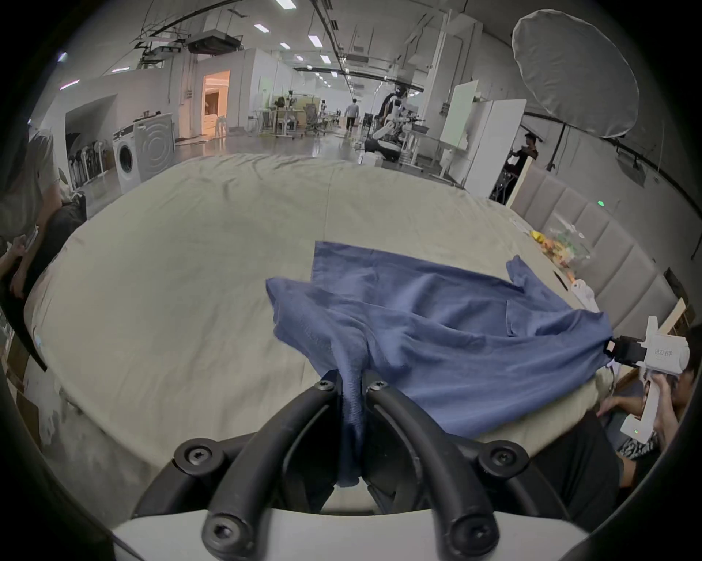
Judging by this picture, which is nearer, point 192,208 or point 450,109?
point 192,208

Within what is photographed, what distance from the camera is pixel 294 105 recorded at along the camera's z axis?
459.0 cm

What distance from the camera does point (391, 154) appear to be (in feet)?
11.13

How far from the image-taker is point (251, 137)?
420.2 centimetres

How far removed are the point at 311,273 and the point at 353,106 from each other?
7.21m

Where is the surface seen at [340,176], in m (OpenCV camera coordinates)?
(-0.039, -0.376, 0.682)

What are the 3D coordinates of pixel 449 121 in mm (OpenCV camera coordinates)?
(1986, -3259, 3104)

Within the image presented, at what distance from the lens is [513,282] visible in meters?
0.39

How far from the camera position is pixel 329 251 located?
0.34m

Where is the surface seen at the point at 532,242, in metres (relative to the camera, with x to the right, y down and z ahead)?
(0.806, -0.173, 0.685)

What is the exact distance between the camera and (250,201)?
43.9 cm

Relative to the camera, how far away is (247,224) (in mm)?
369

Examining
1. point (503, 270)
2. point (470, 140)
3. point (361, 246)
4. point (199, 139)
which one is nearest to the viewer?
point (361, 246)

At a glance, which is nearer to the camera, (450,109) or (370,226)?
(370,226)

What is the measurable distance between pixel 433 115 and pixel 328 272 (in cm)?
610.2

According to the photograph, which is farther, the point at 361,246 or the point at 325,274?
the point at 361,246

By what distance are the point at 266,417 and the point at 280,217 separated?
36.5cm

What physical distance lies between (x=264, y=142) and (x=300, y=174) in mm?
4428

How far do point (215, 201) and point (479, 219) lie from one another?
2.814ft

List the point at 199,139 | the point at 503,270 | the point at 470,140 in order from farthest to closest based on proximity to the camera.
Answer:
the point at 199,139
the point at 470,140
the point at 503,270

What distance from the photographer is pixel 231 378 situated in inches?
6.87

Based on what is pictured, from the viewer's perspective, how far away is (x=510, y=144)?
1738mm

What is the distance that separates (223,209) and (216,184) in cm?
20.9
